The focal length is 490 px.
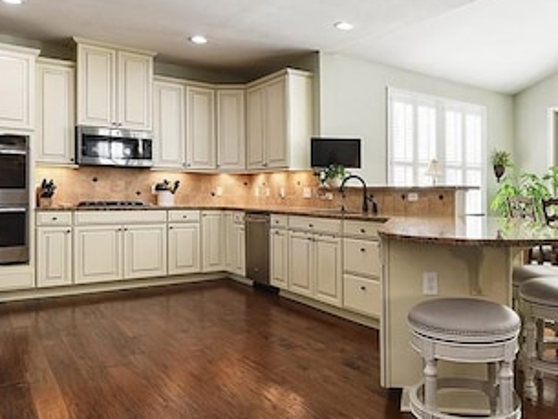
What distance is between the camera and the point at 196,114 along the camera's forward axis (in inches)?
250

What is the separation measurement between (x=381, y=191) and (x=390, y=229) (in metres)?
2.06

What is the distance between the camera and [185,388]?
2855mm

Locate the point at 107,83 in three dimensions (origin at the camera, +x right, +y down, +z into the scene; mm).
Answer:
(-1778, -1377, 5669)

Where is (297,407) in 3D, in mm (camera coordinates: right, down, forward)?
(117, 983, 2525)

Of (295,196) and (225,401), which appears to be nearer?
(225,401)

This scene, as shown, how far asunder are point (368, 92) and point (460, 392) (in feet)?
14.4

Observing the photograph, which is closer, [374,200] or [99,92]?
[374,200]

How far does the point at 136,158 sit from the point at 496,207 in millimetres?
4630

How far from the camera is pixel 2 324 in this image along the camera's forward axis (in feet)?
14.7

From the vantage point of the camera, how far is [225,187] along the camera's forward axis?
6927 mm

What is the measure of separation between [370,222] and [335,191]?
1476 mm

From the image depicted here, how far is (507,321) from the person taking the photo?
1.82 metres

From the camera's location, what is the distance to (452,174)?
689 centimetres

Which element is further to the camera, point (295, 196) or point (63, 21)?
point (295, 196)

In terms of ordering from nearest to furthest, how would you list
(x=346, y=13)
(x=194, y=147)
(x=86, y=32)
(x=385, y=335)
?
(x=385, y=335), (x=346, y=13), (x=86, y=32), (x=194, y=147)

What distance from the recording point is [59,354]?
11.9 feet

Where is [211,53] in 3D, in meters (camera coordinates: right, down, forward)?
(-0.74, -1.84, 5.95)

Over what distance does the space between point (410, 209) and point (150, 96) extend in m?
3.41

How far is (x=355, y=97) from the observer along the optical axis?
593 centimetres

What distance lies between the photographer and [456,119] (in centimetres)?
693

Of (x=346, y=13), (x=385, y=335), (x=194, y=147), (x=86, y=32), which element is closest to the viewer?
(x=385, y=335)

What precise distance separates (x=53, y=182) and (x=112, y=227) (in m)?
0.89
